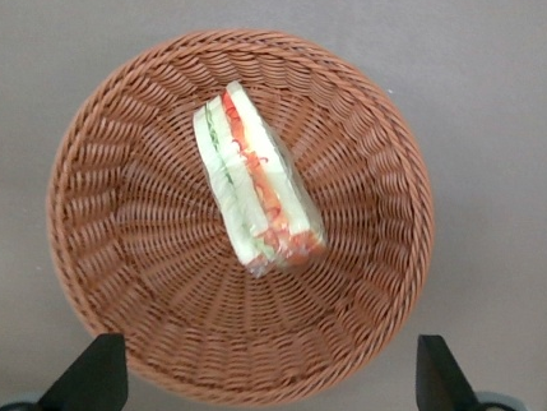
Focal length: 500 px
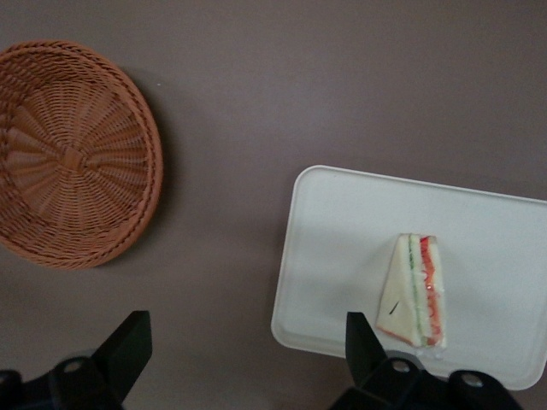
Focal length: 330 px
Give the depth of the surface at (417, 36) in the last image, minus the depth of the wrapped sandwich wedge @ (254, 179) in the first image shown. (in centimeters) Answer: 9.3 cm
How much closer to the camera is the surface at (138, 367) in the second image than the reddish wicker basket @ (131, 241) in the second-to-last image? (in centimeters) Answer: 29.8 cm
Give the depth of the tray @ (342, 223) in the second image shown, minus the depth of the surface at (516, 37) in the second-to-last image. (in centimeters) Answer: 7.1 cm
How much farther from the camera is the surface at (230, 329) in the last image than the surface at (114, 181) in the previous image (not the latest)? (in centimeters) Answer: 7.6 cm
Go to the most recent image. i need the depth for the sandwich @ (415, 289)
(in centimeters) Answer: ~41.9 cm
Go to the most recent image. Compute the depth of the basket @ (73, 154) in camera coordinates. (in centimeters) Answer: ~46.3 cm
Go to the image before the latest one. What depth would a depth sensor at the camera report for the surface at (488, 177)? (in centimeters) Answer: ~40.9 cm
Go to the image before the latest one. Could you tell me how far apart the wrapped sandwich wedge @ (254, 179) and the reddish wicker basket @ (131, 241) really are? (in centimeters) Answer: ~16.1 cm
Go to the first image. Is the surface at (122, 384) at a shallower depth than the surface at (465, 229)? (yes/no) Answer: yes
